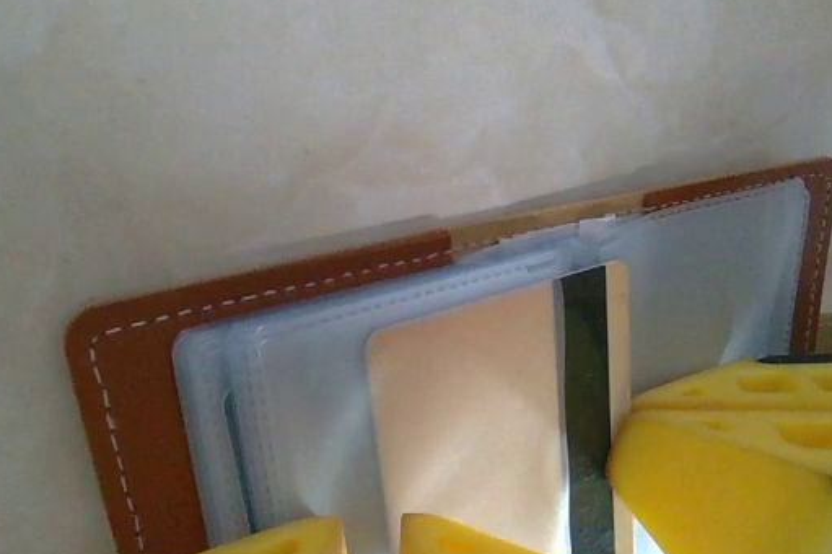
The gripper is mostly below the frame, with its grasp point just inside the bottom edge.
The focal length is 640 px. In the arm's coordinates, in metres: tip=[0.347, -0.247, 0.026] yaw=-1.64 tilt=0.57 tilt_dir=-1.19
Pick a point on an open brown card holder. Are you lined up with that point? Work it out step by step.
Open brown card holder: at (131, 421)
Going straight down, the gripper lands at: (358, 536)
Error right in the picture: about -0.030 m
Error up in the picture: about 0.022 m
Picture right, in the arm's axes = (cos(yaw), sin(yaw)) = (cos(-1.64), sin(-1.64)) = (-0.069, -0.998)
Picture up, in the arm's axes = (-sin(yaw), cos(yaw)) = (0.998, -0.069)
Move = error right * picture right + error up * picture up = -0.030 * (-0.069, -0.998) + 0.022 * (0.998, -0.069) = (0.024, 0.028) m
Goal = tip + move = (0.347, -0.247) + (0.024, 0.028) = (0.371, -0.219) m
Distance to move = sqrt(0.024^2 + 0.028^2) = 0.037 m
Lined up (within 0.02 m)? 0.037 >= 0.02, so no
